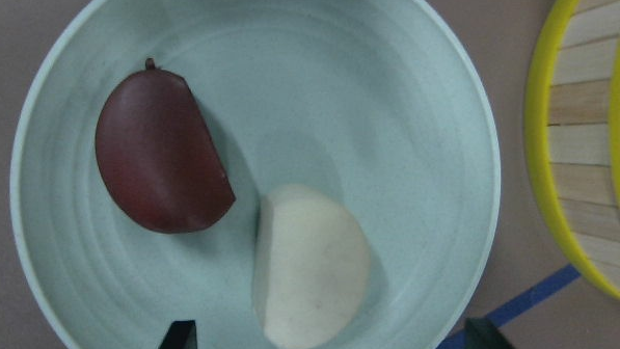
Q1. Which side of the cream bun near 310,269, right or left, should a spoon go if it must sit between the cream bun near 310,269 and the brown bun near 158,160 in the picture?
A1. Left

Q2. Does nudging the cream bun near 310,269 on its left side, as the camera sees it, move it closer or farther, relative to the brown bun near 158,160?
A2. Farther

